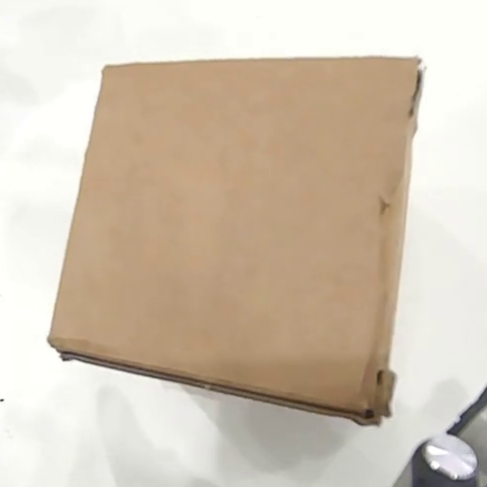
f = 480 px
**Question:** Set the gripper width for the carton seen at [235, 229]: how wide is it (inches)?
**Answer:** Best guess: 3.3 inches.

